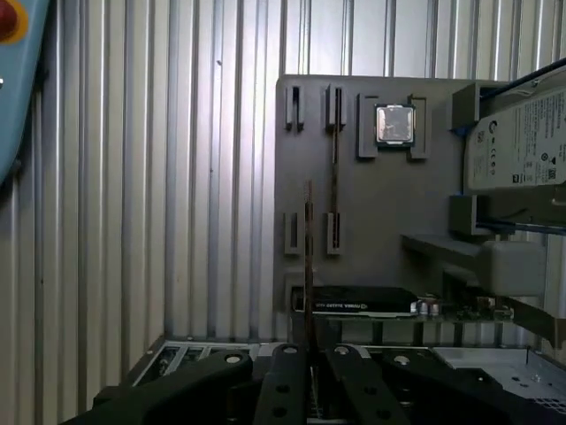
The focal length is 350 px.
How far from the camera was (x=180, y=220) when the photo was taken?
1.045ft

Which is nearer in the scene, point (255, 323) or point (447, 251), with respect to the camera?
point (447, 251)

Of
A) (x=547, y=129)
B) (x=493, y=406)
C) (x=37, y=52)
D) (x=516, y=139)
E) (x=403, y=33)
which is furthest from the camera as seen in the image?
(x=403, y=33)

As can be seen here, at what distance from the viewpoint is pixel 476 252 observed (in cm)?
20.8

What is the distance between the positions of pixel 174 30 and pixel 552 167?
0.314m

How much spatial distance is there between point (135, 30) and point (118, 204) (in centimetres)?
15.7

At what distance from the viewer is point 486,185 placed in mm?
280

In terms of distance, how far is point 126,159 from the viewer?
31.4cm

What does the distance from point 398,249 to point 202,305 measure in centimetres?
18.7

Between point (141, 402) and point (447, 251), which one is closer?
point (141, 402)

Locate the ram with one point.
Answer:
[309, 257]

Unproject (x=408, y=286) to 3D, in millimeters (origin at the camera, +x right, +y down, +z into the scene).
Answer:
(115, 65, 322)

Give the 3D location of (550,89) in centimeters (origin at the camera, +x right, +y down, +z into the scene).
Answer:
(16.9, -8.0, 21.9)

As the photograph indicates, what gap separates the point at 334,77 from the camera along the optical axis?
12.24 inches

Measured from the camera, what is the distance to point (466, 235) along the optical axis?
1.042 ft

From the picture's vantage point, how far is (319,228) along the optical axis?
31.3cm

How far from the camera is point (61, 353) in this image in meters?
0.320

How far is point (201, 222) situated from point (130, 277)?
0.271 feet
